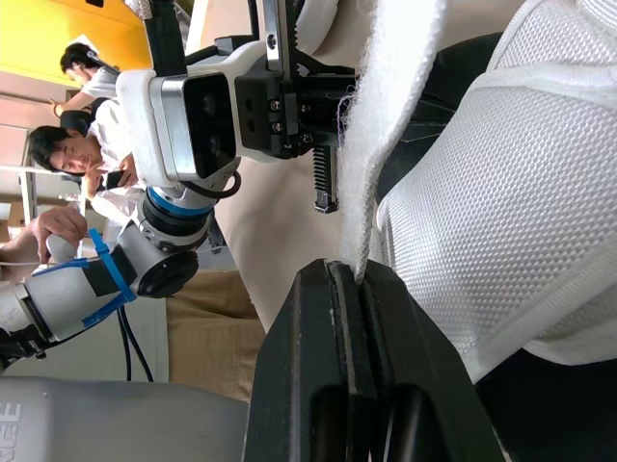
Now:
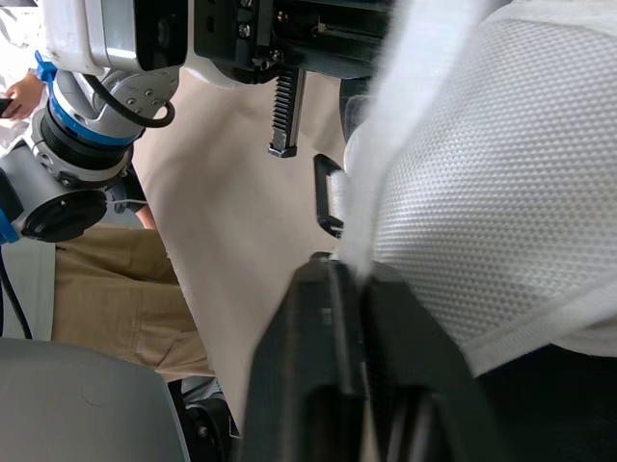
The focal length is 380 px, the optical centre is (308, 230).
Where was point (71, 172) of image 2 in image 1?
[168, 241]
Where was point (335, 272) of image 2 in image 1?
on the gripper
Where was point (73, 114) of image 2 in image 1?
[164, 196]
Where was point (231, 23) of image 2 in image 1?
[265, 124]
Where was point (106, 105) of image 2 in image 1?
[186, 188]
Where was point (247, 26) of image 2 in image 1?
[277, 124]
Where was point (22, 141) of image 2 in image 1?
[131, 220]
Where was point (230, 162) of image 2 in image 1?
[292, 214]
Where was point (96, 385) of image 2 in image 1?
[203, 416]
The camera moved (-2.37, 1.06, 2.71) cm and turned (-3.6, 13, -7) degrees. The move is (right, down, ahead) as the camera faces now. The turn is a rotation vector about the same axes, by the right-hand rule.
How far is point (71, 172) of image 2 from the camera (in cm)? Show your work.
Same point in image 1: (168, 241)
Lens distortion: small
With the camera's turn undone = (168, 241) rotated by (3.6, -13, 7) degrees = (60, 192)
Disparity in y = 192 - 172 = 20 px
Pixels from centre = 192 - 230 = -38 px
Depth = (focal length * move down - pixels from centre * move ahead) / disparity = (380 * 1.06 - (-38) * 2.71) / 20 = (402.8 - (-102.98)) / 20 = 505.78 / 20 = 25.3 cm
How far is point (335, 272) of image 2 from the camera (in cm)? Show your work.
Same point in image 1: it moves with the camera, so can't triangulate
Depth ≈ 8.2 cm
